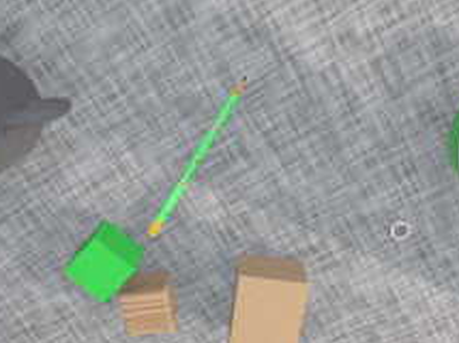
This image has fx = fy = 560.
Along the camera's viewing axis, the nut at pixel (x=404, y=232) is 450 mm out.
The segment joining the box at pixel (x=267, y=307) and the block at pixel (x=104, y=262) has a length of 132 mm.
In the real scene, the cube at pixel (x=149, y=303) and the pencil at pixel (x=196, y=159) are separated by 120 mm, point to point.
The z-distance from the camera to the pencil at pixel (x=196, y=159) is 432 mm.
From the nut at pixel (x=404, y=232) to point (x=303, y=54) it is 163 mm.
The camera is separated from point (x=303, y=54) by 417 mm.
Point (x=252, y=5) has a depth from the camera of 408 mm.
